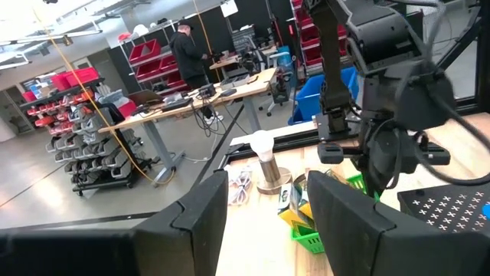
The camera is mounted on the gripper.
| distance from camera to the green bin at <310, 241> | 41.0 cm. |
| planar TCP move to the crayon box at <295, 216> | 6.6 cm right, 19.4 cm down. |
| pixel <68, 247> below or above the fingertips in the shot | Below. |
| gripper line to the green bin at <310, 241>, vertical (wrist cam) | 24.3 cm down. |
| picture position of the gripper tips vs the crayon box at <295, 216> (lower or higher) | Higher. |
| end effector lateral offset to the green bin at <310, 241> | 9.4 cm right. |
